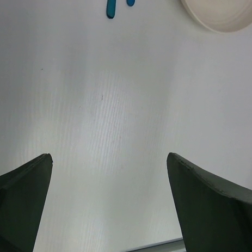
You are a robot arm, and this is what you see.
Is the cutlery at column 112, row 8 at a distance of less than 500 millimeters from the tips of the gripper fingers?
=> Yes.
